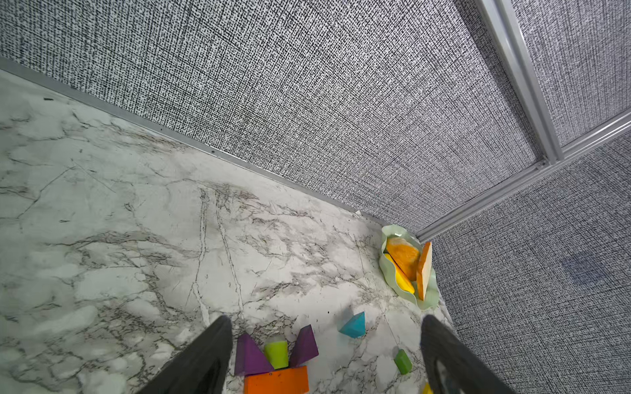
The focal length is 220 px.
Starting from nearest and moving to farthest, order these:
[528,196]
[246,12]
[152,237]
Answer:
1. [152,237]
2. [246,12]
3. [528,196]

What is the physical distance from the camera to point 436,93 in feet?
1.51

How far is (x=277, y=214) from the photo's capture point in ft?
1.49

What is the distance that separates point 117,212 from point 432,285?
2.199ft

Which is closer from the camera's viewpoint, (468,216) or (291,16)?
(291,16)

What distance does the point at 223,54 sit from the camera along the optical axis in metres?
0.35

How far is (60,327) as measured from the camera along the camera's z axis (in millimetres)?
207

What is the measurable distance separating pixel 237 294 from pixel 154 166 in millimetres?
224

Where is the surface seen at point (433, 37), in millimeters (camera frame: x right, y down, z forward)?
(193, -265, 381)

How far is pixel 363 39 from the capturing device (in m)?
0.37

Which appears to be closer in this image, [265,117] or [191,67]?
[191,67]

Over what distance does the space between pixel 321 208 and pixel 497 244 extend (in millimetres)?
576

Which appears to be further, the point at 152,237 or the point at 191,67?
the point at 191,67

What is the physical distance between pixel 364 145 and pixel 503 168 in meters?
0.46

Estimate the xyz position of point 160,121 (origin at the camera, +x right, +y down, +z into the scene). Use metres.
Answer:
(-0.293, -0.135, 0.399)

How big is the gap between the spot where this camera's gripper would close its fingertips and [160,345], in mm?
253

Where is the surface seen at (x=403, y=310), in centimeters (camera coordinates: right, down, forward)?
(20.5, 25.6, 55.3)

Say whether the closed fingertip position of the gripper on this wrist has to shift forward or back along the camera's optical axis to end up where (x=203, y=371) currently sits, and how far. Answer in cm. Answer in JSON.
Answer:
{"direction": "back", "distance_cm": 2.2}

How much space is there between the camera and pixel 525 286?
2.015 feet

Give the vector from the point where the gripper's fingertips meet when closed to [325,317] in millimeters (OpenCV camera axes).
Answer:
(7, 147, 304)

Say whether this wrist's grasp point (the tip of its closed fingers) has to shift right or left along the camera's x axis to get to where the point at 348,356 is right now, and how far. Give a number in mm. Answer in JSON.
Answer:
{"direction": "right", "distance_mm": 46}

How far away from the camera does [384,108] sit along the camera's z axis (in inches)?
18.52

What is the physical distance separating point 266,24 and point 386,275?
21.11 inches

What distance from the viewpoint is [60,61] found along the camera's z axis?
318 millimetres

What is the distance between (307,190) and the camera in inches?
22.04

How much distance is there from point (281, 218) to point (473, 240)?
66.4 centimetres

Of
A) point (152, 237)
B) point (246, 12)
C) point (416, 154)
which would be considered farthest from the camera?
point (416, 154)
